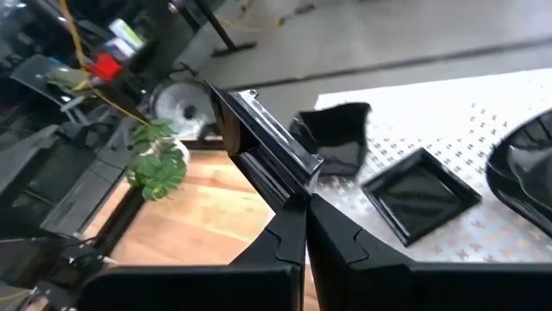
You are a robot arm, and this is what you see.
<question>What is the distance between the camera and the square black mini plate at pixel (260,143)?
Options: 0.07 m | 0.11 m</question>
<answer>0.11 m</answer>
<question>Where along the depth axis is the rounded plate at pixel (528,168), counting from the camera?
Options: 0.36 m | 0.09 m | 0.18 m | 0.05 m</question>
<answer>0.18 m</answer>
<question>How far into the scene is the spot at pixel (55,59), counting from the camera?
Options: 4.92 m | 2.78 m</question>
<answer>2.78 m</answer>
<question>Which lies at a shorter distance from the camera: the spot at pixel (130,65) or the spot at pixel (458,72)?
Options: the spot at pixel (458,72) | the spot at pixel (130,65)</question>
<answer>the spot at pixel (458,72)</answer>
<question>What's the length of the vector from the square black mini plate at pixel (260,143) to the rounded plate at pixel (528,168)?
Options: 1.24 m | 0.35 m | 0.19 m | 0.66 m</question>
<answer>0.19 m</answer>
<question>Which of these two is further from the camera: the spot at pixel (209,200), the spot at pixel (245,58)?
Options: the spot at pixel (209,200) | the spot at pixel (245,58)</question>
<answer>the spot at pixel (245,58)</answer>
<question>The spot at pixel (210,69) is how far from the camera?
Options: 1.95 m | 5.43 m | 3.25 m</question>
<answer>3.25 m</answer>
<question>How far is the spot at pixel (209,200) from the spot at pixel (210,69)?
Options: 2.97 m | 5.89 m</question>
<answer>2.97 m</answer>
